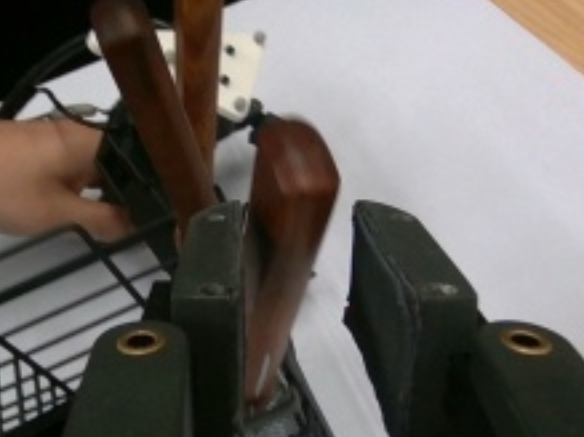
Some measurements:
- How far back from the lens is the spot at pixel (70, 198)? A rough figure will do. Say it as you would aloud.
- Thirty centimetres
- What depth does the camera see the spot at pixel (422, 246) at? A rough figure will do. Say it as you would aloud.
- Nine centimetres
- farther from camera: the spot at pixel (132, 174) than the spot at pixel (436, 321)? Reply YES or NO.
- YES
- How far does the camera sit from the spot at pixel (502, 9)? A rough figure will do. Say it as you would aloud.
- Forty-five centimetres
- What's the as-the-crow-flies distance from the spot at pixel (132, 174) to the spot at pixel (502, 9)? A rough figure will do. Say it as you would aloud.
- Thirty-three centimetres
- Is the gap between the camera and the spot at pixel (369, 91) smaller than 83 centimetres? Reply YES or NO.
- YES
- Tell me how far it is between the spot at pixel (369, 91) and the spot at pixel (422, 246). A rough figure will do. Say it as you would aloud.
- Thirty-two centimetres
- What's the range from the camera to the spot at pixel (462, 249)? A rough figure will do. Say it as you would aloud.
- Thirty-two centimetres
